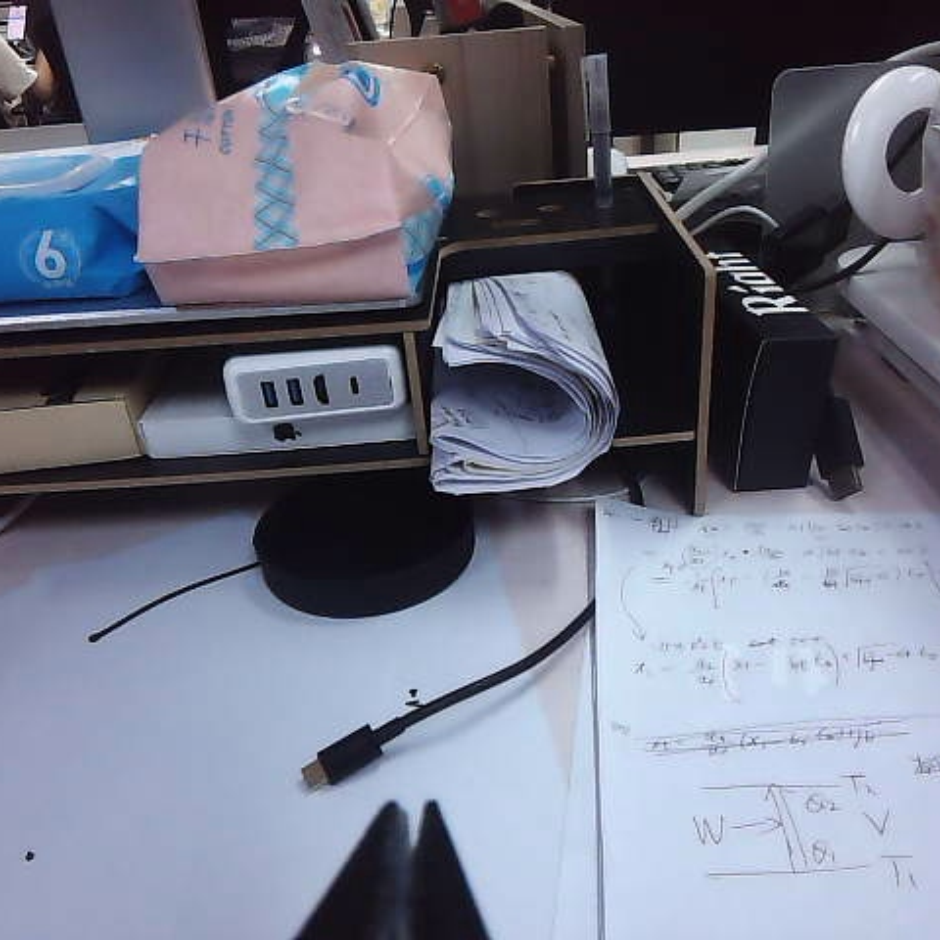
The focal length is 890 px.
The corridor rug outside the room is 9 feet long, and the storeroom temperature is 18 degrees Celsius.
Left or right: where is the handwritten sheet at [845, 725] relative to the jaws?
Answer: right
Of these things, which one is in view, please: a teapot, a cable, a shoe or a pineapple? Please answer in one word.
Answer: Cable
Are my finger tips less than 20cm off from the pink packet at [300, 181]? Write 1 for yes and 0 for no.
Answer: 0
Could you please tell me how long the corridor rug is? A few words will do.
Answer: 9 feet long
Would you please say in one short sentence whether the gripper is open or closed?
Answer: The gripper looks nearly closed, with only a narrow gap between its tips.
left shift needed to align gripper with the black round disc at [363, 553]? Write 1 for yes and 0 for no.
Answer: 1
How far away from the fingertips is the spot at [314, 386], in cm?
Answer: 31.1cm
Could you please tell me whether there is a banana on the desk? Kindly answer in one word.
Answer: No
